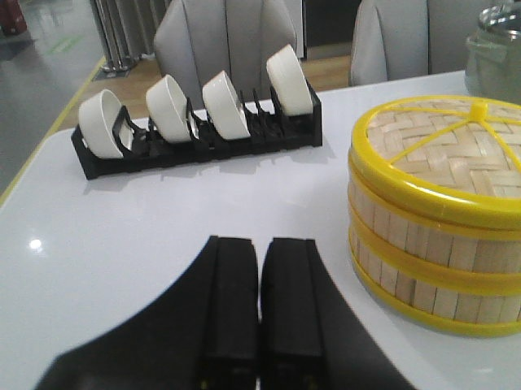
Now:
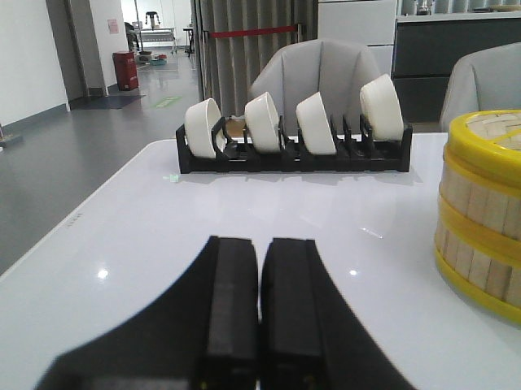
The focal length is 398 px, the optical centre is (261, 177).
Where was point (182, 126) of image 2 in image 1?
[77, 128]
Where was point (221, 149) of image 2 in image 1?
[128, 146]
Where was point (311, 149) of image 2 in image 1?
[224, 136]
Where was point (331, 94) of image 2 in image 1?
[242, 38]
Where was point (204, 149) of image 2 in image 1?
[108, 150]
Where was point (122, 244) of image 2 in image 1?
[32, 294]
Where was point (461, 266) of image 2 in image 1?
[373, 271]
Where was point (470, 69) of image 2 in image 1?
[374, 10]
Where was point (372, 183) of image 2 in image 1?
[289, 164]
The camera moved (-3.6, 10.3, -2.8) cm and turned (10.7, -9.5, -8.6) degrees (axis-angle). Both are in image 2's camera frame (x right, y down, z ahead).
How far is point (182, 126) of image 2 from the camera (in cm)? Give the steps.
In image 1: (77, 128)
Lens distortion: small
Corrected for the turn = (77, 128) rotated by (-10.7, 9.5, 8.6) degrees = (157, 183)
Shift in y = 183 - 126 = 57 px
Pixels from centre = 183 - 177 = 6 px
Depth = (focal length · move down - pixels from centre · move ahead) / shift = (398 · 10.3 - 6 · (-2.8)) / 57 = (4099.4 - (-16.8)) / 57 = 4116.2 / 57 = 72.2 cm
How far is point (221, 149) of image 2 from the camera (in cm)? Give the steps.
In image 1: (128, 146)
Lens distortion: small
Corrected for the turn = (128, 146) rotated by (-10.7, 9.5, 8.6) degrees = (198, 206)
Shift in y = 206 - 149 = 57 px
Pixels from centre = 206 - 177 = 29 px
Depth = (focal length · move down - pixels from centre · move ahead) / shift = (398 · 10.3 - 29 · (-2.8)) / 57 = (4099.4 - (-81.2)) / 57 = 4180.6 / 57 = 73.3 cm
